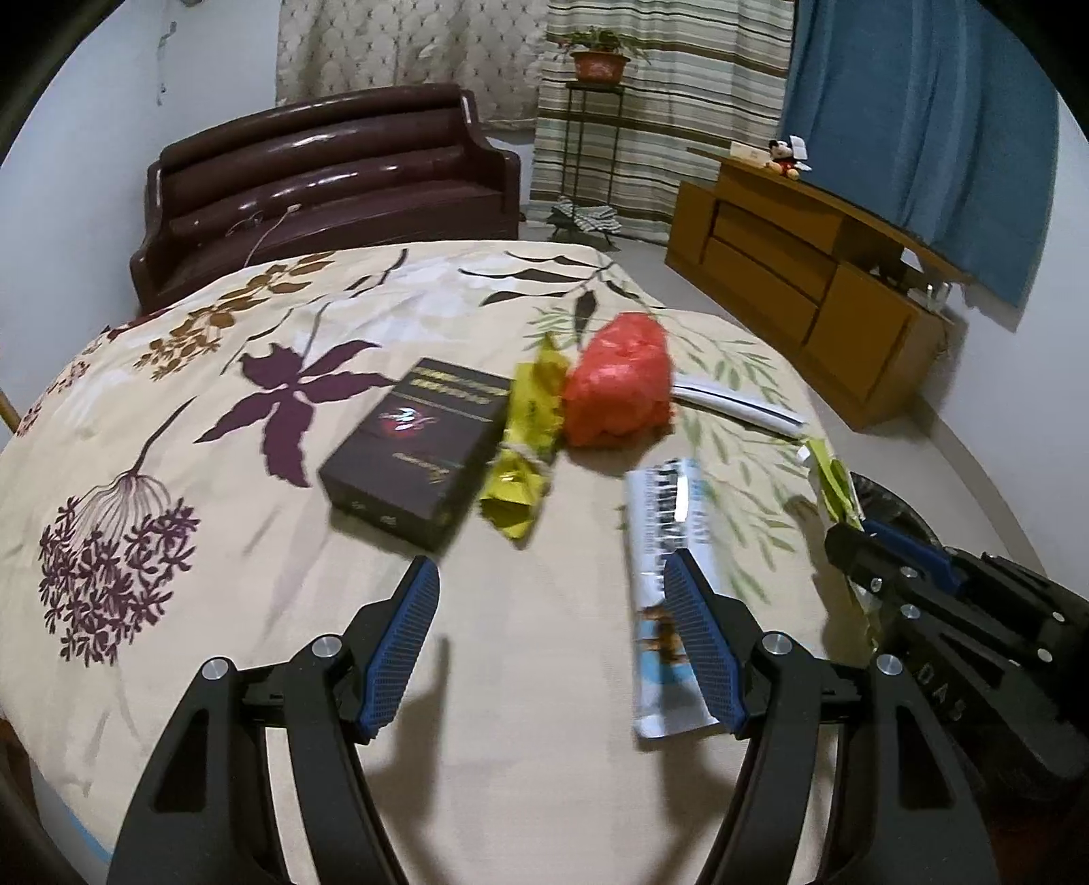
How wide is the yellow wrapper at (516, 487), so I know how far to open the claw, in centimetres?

Around 2.4 centimetres.

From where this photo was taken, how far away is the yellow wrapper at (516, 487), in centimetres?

Around 16.6 centimetres.

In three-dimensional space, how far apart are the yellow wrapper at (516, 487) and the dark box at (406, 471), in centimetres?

Around 4.4 centimetres.

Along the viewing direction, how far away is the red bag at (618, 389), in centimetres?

Around 18.0 centimetres.

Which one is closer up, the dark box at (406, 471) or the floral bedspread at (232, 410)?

The dark box.

